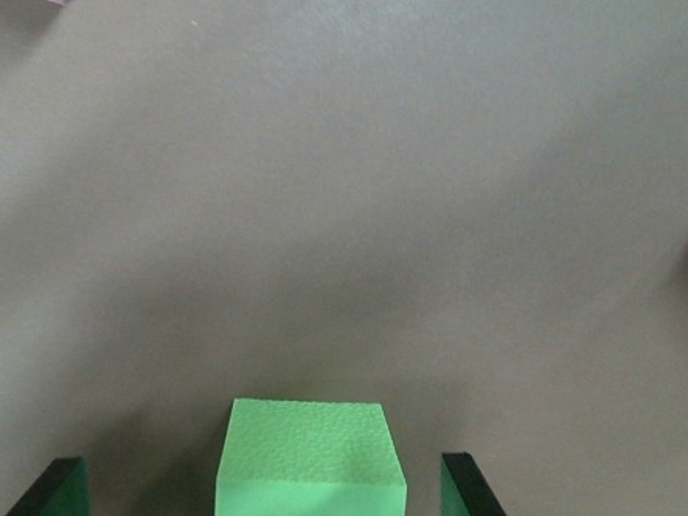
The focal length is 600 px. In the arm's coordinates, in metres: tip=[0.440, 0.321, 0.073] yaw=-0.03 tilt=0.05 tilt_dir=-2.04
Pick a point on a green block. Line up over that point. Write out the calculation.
Green block: pixel (309, 495)
Going straight down, the gripper lands at: (280, 364)
Error right in the picture ≈ 0.012 m
Error up in the picture ≈ -0.015 m
Picture right, in the arm's axes = (cos(yaw), sin(yaw)) = (cos(-0.03), sin(-0.03)) = (1.000, -0.030)
Picture up, in the arm's axes = (-sin(yaw), cos(yaw)) = (0.030, 1.000)
Move = error right · picture right + error up · picture up = 0.012 · (1.000, -0.030) + (-0.015) · (0.030, 1.000) = (0.012, -0.015) m
New position = tip + move = (0.440, 0.321) + (0.012, -0.015) = (0.452, 0.306) m
Length of the move = √(0.012² + (-0.015)²) = 0.019 m
Already lined up (within 0.02 m)? 0.019 < 0.02, so yes
